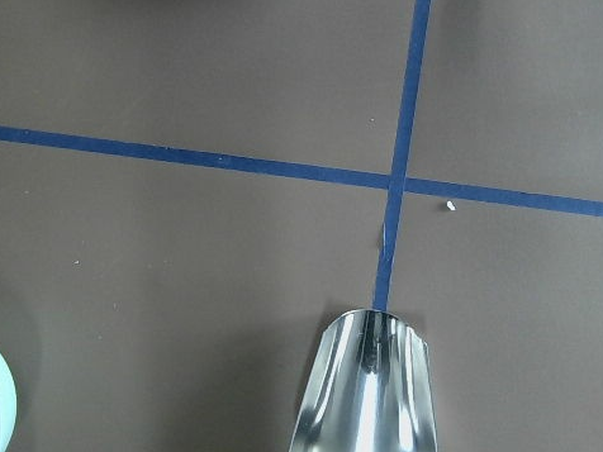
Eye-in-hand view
**Question:** What's the distance from my viewpoint to pixel (271,358)? Roughly is fine.
**Answer:** 41 cm

**Question:** What's the distance from my viewpoint to pixel (212,1)? Roughly is fine.
**Answer:** 40 cm

**Question:** What's the distance from my viewpoint to pixel (502,361)? Roughly is fine.
**Answer:** 40 cm

